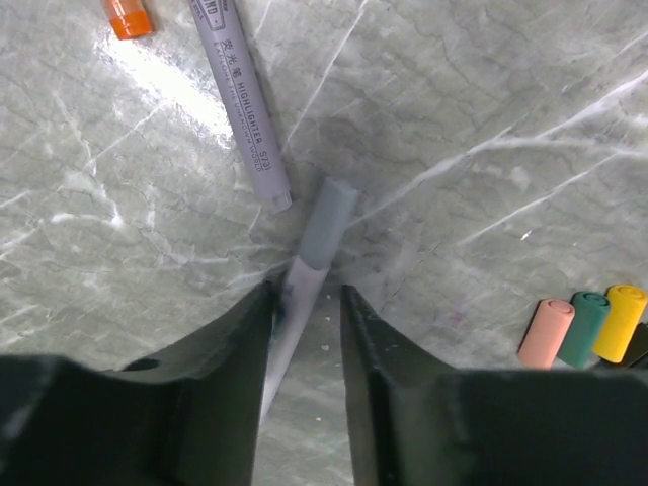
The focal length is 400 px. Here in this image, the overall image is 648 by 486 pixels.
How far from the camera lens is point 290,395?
0.587ft

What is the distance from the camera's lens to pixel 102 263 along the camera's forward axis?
0.145 meters

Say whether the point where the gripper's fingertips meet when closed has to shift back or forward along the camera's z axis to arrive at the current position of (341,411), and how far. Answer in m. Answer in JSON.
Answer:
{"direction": "forward", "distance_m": 0.036}

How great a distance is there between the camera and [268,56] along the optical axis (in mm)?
114

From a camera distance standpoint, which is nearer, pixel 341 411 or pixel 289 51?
pixel 289 51

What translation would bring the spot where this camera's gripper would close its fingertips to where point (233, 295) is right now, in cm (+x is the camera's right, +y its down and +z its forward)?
(-2.9, 0.1, 0.4)

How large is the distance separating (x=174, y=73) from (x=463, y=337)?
145 millimetres

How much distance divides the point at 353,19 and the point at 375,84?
0.019 metres

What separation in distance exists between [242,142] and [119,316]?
89 millimetres

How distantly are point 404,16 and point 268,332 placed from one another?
110mm

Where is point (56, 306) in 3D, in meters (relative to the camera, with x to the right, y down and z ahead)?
(-0.104, 0.024, 0.153)

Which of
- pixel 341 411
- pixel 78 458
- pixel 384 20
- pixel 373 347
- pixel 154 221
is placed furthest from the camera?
pixel 341 411

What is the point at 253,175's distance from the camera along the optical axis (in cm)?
12.5

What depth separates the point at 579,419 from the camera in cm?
3.2

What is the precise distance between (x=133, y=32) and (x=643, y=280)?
198mm

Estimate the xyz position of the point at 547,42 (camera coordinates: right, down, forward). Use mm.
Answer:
(66, -60, 115)

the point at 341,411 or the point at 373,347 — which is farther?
the point at 341,411

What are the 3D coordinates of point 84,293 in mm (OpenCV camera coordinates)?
(-91, 18, 150)

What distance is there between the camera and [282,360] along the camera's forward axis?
0.162m

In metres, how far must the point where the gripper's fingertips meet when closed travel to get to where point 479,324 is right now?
0.074

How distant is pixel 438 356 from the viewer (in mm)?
171

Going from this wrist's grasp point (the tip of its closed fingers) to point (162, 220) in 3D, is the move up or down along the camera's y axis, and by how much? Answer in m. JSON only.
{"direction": "up", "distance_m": 0.026}

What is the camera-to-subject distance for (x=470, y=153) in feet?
0.425

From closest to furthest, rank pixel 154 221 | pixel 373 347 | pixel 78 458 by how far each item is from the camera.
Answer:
pixel 78 458 < pixel 373 347 < pixel 154 221

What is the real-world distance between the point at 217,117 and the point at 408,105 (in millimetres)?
59

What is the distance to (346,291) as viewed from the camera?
0.137m

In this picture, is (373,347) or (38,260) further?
(38,260)
